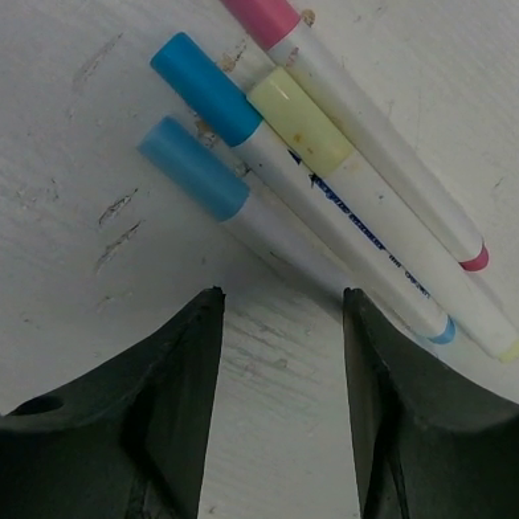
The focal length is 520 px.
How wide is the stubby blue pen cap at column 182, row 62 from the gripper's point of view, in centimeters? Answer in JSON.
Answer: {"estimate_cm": 1.2}
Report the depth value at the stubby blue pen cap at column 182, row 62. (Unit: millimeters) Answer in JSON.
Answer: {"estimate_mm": 128}
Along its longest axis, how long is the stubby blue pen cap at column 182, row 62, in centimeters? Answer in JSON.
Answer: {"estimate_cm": 3.0}
